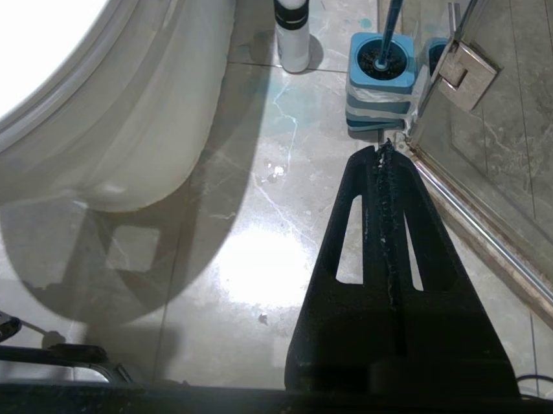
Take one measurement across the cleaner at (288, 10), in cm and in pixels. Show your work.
Real span ~ 5.4 cm
Edges: (274, 11), (308, 9)
Apparent span = sqrt((308 - 274)**2 + (11 - 9)**2) = 34 px
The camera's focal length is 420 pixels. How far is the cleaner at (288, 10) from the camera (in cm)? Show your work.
Depth = focal length * real span / apparent span = 420 * 5.4 / 34 = 66.7 cm
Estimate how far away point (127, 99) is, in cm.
42.5
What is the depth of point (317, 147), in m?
0.77
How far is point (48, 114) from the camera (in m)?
0.33
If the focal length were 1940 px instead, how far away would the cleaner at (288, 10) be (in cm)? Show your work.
Depth = focal length * real span / apparent span = 1940 * 5.4 / 34 = 308.1 cm
